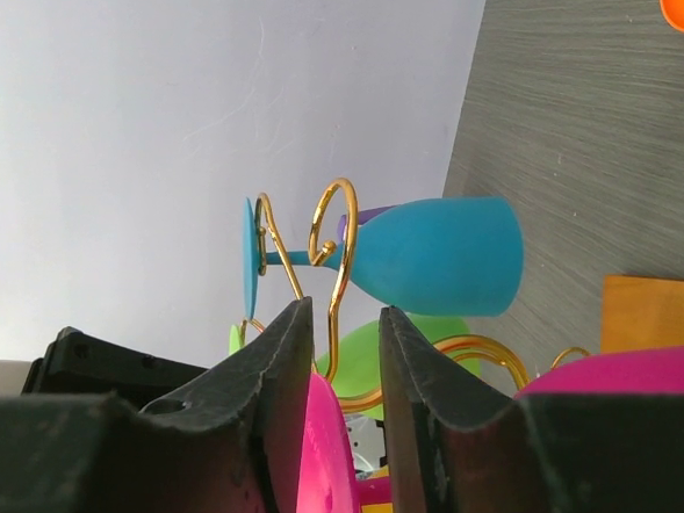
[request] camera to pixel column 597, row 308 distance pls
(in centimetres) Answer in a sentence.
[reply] As far as I can tell, pixel column 597, row 308 is 48.3 centimeters from the camera.
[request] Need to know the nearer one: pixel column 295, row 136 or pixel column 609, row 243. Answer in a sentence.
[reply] Weighing pixel column 295, row 136 against pixel column 609, row 243 for camera distance, the nearer is pixel column 609, row 243.
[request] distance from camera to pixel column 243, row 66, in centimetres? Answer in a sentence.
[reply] As far as I can tell, pixel column 243, row 66 is 72.2 centimeters from the camera.
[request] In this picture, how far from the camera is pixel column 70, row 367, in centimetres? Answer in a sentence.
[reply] The estimated depth of pixel column 70, row 367 from the camera is 23.7 centimeters.
